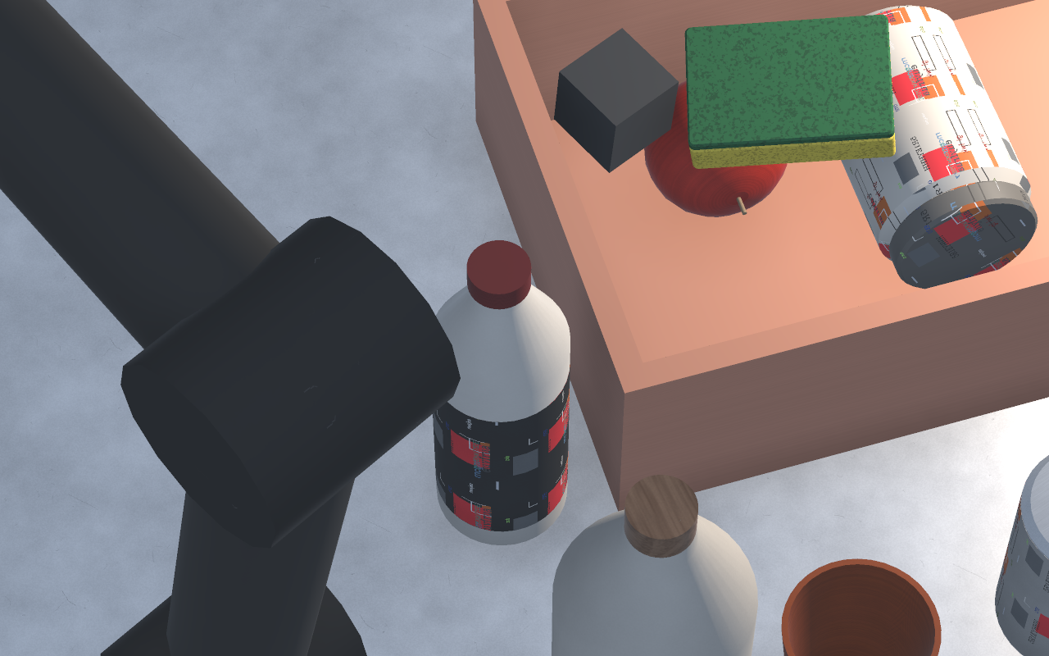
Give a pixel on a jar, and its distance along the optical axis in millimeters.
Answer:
(942,162), 1669 millimeters

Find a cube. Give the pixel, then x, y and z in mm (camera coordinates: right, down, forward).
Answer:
[615, 100], at (47, -117, 1657)

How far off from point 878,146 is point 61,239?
2.012 feet

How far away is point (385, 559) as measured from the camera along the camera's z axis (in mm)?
1645

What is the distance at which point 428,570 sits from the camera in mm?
1642

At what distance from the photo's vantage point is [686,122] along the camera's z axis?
1698 mm

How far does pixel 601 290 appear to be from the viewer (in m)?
1.589

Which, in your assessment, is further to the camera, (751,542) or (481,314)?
(751,542)

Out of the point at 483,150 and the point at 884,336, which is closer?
the point at 884,336

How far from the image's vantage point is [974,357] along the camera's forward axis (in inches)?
64.33

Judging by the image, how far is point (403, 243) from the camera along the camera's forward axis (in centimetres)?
174.8

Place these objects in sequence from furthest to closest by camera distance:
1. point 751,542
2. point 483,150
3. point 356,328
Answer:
point 483,150, point 751,542, point 356,328

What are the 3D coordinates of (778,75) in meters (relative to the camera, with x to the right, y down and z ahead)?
(0.131, -0.130, 1.664)

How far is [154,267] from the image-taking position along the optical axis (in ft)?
3.679

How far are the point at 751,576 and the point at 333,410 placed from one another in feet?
1.120

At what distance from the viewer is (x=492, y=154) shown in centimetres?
176.3

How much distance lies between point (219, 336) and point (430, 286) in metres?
0.654

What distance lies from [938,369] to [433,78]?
1.158 feet

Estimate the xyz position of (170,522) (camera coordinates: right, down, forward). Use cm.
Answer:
(-18.2, 10.0, 165.7)
